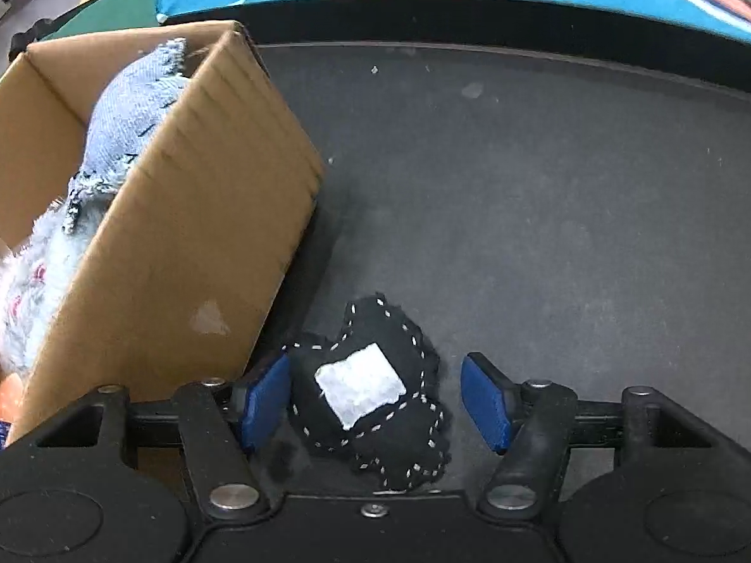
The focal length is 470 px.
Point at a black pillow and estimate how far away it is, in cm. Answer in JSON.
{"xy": [380, 400], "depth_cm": 14.5}
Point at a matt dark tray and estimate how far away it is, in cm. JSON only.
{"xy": [583, 185], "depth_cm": 17.9}
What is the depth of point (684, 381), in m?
0.135
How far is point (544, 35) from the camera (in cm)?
20.5
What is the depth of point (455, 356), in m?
0.161
